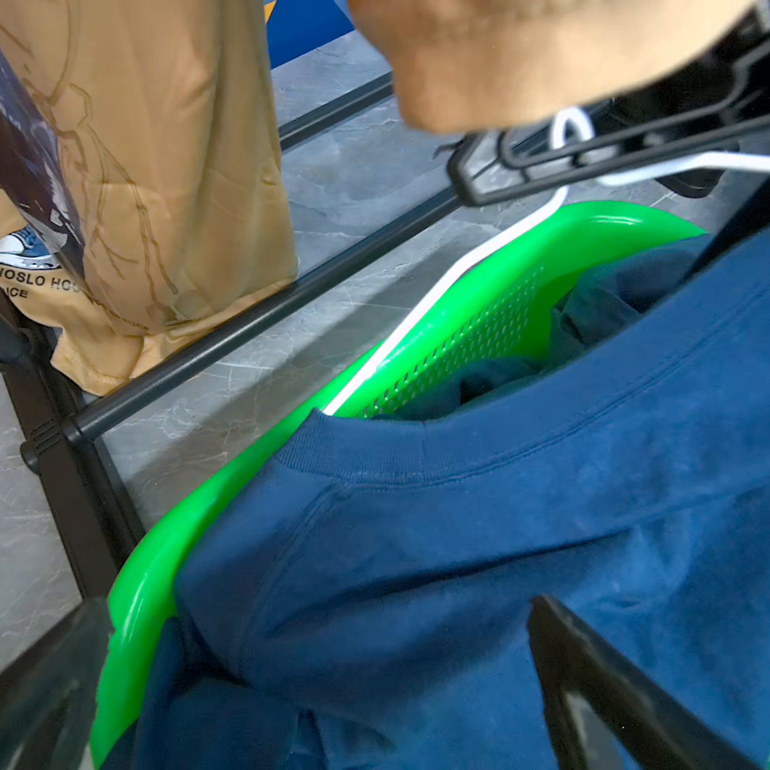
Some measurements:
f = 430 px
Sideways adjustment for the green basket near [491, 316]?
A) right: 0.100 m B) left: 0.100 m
A
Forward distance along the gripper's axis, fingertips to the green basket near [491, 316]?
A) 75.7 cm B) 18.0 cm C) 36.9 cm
B
